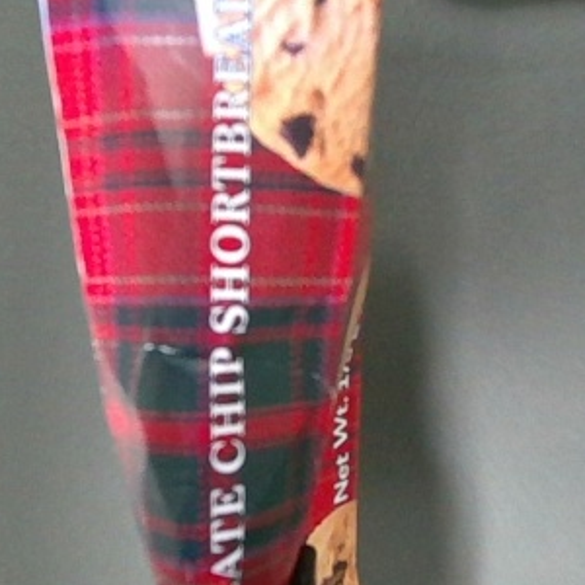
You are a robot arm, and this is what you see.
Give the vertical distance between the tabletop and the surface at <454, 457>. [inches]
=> Its height is 0.0 inches.
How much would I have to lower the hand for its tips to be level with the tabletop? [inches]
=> The tips are 3.6 inches up.
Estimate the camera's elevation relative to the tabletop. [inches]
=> It's 9.6 inches up.
